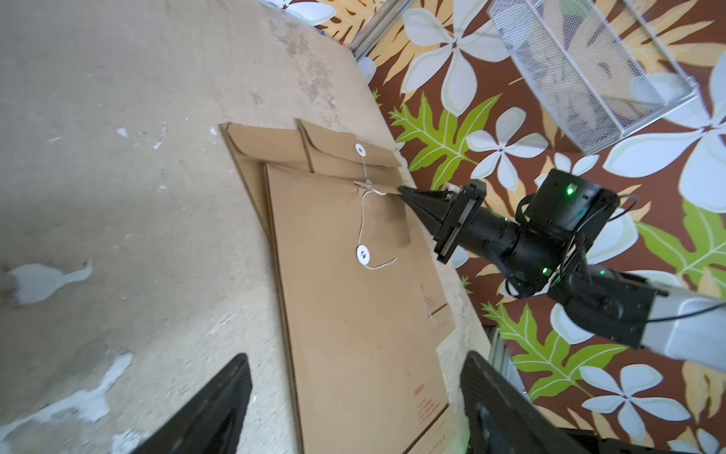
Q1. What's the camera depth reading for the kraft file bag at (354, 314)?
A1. ~0.296 m.

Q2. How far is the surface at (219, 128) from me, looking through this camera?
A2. ~0.261 m.

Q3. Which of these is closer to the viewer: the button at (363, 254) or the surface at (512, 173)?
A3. The button at (363, 254).

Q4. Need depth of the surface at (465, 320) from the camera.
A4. ~0.504 m.

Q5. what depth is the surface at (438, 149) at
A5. ~0.610 m.

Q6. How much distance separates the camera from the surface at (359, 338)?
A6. ~0.288 m.

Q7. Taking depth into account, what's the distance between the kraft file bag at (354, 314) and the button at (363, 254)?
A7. ~0.080 m.

